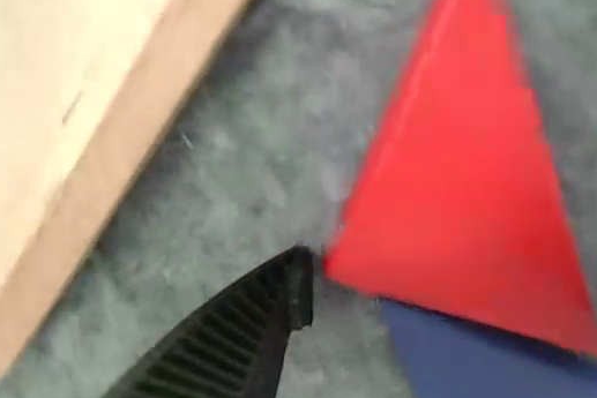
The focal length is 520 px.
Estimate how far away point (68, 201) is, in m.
0.11
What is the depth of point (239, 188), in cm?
12.1
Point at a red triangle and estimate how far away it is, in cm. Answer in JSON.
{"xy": [456, 230], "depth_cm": 11.9}
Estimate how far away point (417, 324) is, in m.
0.13
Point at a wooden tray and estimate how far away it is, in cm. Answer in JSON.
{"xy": [104, 5], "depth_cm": 10.0}
